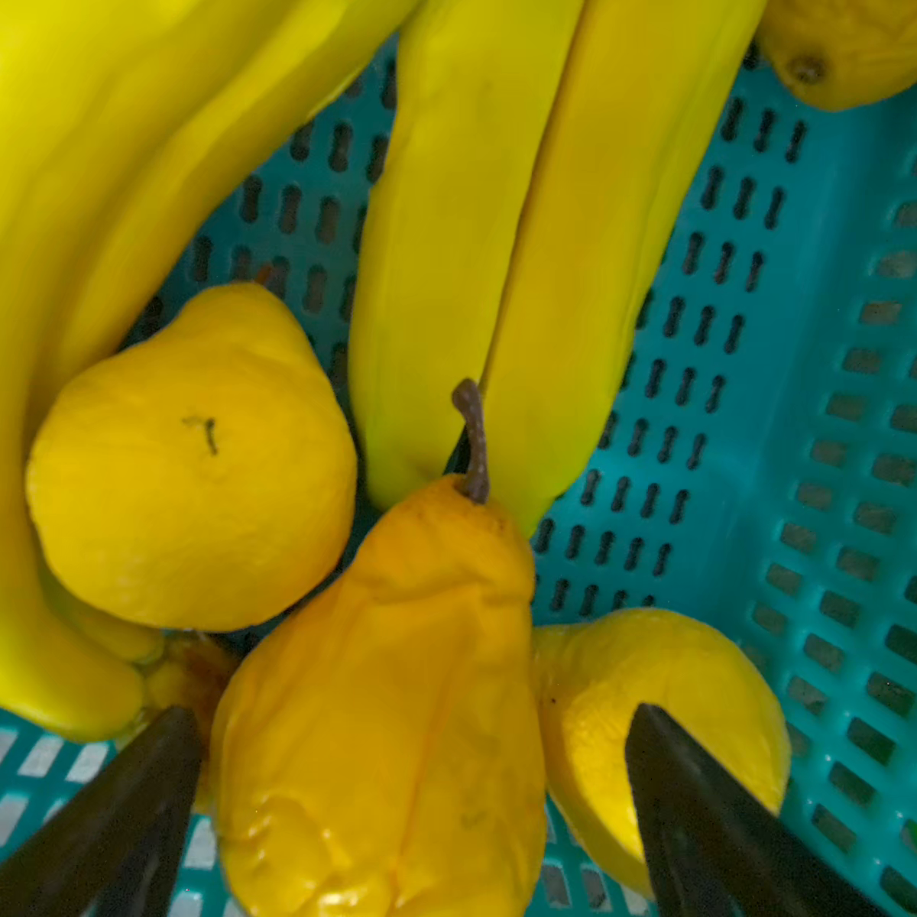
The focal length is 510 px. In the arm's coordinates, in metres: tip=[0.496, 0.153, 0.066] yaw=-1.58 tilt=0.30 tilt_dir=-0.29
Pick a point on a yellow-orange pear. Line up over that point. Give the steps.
Yellow-orange pear: at (385, 698)
Where the gripper would land: (404, 734)
Offset right in the image ~ -0.004 m
Offset up in the image ~ 0.012 m
Image right, in the arm's axes = (cos(yaw), sin(yaw)) = (cos(-1.58), sin(-1.58)) = (-0.009, -1.000)
Image up, in the arm's axes = (-sin(yaw), cos(yaw)) = (1.000, -0.009)
Move = offset right * image right + offset up * image up = -0.004 * (-0.009, -1.000) + 0.012 * (1.000, -0.009) = (0.012, 0.004) m
Goal = tip + move = (0.496, 0.153) + (0.012, 0.004) = (0.508, 0.157) m
Length of the move = sqrt(0.012**2 + 0.004**2) = 0.013 m
Lined up before moving (within 0.02 m)? 0.013 < 0.02, so yes
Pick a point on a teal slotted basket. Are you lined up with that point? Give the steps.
Teal slotted basket: at (860, 398)
Where the gripper would land: (404, 734)
Offset right in the image ~ 0.114 m
Offset up in the image ~ 0.053 m
Image right, in the arm's axes = (cos(yaw), sin(yaw)) = (cos(-1.58), sin(-1.58)) = (-0.009, -1.000)
Image up, in the arm's axes = (-sin(yaw), cos(yaw)) = (1.000, -0.009)
Move = offset right * image right + offset up * image up = 0.114 * (-0.009, -1.000) + 0.053 * (1.000, -0.009) = (0.052, -0.114) m
Goal = tip + move = (0.496, 0.153) + (0.052, -0.114) = (0.548, 0.039) m
Length of the move = sqrt(0.052**2 + (-0.114)**2) = 0.125 m
Lined up (within 0.02 m)? 0.125 >= 0.02, so no
